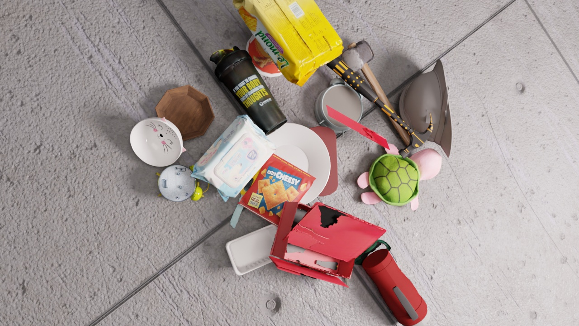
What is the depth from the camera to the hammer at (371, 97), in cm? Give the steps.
Edges: (340, 56), (416, 148)
Real span across the line of sight ≈ 29.9 cm
Span in pixels = √((416 - 340)² + (148 - 56)²) = 119 px
Focal length ≈ 420 px
Distance = focal length × real span / span in pixels = 420 × 29.9 / 119 = 105.5 cm
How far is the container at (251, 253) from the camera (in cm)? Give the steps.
Edges: (225, 249), (277, 228)
Real span across the line of sight ≈ 13.0 cm
Span in pixels = √((277 - 225)² + (249 - 228)²) = 56 px
Distance = focal length × real span / span in pixels = 420 × 13.0 / 56 = 97.5 cm
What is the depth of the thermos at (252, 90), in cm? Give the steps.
Edges: (222, 49), (271, 132)
Real span across the line of sight ≈ 22.9 cm
Span in pixels = √((271 - 222)² + (132 - 49)²) = 96 px
Distance = focal length × real span / span in pixels = 420 × 22.9 / 96 = 100.2 cm
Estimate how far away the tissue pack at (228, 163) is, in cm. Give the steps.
Edges: (248, 116), (193, 177)
Real span across the line of sight ≈ 18.6 cm
Span in pixels = √((248 - 193)² + (177 - 116)²) = 82 px
Distance = focal length × real span / span in pixels = 420 × 18.6 / 82 = 95.3 cm
